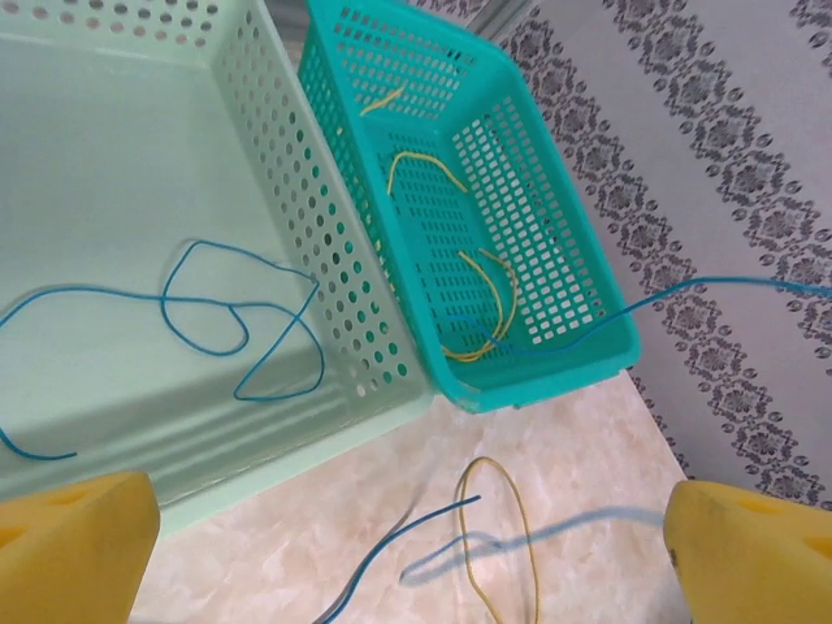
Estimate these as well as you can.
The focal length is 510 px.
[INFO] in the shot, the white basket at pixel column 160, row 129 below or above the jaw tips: above
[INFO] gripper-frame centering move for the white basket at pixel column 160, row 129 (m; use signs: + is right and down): (-0.180, -0.033)
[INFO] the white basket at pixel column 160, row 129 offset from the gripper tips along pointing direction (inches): 12.4
